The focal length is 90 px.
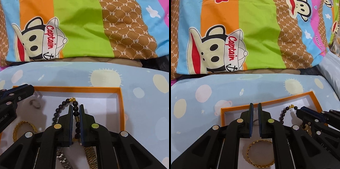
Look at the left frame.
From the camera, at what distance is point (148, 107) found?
136mm

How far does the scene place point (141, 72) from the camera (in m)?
0.185

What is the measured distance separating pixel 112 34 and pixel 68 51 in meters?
0.143

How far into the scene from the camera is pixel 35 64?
246 mm

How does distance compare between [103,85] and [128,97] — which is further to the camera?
[103,85]

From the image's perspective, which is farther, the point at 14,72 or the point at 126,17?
the point at 14,72

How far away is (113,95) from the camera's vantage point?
0.149 m

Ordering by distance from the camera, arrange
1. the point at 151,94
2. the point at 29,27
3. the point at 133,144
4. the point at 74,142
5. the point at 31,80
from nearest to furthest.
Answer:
the point at 133,144
the point at 74,142
the point at 151,94
the point at 31,80
the point at 29,27

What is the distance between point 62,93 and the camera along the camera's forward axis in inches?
6.26

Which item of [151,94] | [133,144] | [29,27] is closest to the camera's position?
[133,144]

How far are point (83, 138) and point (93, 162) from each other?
0.247 ft

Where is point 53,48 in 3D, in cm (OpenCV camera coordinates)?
(-10.1, -12.0, 27.7)

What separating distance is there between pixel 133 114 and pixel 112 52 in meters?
0.186

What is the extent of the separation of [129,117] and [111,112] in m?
0.033

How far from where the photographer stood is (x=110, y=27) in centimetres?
23.4

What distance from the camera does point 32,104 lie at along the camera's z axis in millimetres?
160

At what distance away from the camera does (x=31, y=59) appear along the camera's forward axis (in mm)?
285

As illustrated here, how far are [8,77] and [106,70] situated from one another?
0.292 m

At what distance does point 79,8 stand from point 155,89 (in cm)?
28.8

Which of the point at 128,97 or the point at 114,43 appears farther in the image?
the point at 114,43

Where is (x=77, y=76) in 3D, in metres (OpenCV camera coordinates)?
(-0.015, -0.018, 0.196)

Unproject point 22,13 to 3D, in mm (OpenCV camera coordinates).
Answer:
(-210, -252, 200)

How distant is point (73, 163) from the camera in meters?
0.096
